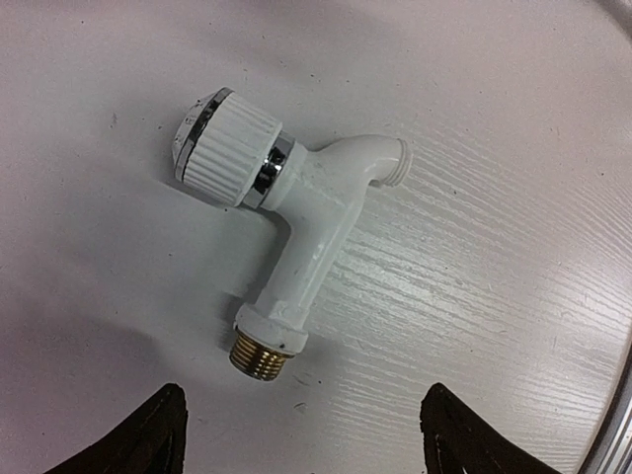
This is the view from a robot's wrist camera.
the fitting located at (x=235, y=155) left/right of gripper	left
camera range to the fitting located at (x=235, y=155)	104 millimetres
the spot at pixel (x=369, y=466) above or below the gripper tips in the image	below
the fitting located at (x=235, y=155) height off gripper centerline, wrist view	up 64 millimetres
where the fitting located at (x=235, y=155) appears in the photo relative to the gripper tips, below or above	above
